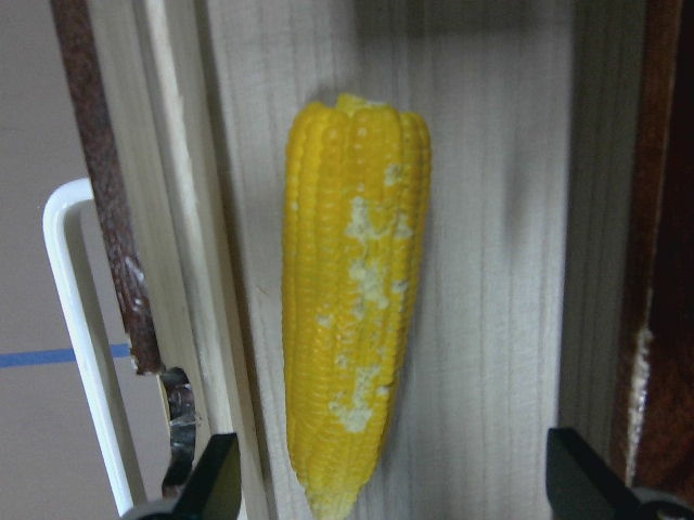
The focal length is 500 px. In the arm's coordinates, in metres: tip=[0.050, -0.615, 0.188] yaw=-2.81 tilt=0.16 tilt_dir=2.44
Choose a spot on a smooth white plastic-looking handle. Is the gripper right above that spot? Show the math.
Smooth white plastic-looking handle: pixel (63, 237)
Where the gripper would land: (377, 398)
Offset right in the picture: about -0.106 m
Offset up in the picture: about 0.063 m
Picture right, in the arm's axes = (cos(yaw), sin(yaw)) = (cos(-2.81), sin(-2.81)) = (-0.946, -0.326)
Picture up, in the arm's axes = (-sin(yaw), cos(yaw)) = (0.326, -0.946)
Move = offset right * picture right + offset up * picture up = -0.106 * (-0.946, -0.326) + 0.063 * (0.326, -0.946) = (0.121, -0.025) m
Target = tip + move = (0.050, -0.615) + (0.121, -0.025) = (0.171, -0.640) m
Distance to move = sqrt(0.121^2 + (-0.025)^2) = 0.124 m
Lined up (within 0.02 m)? 0.124 >= 0.02, so no
